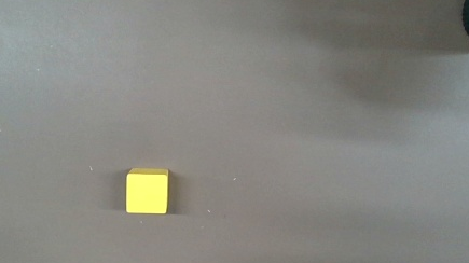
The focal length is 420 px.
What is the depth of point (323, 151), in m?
0.546
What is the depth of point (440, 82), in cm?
52.8
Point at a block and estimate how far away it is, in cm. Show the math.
Pixel: (146, 184)
Endpoints: (147, 168), (147, 212)
Span in pixels = 212 − 168 = 44 px
Physical span ≈ 5.4 cm
Distance from the camera = focal length × physical span ÷ span in pixels = 420 × 5.4 ÷ 44 = 51.5 cm
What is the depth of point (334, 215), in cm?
56.0
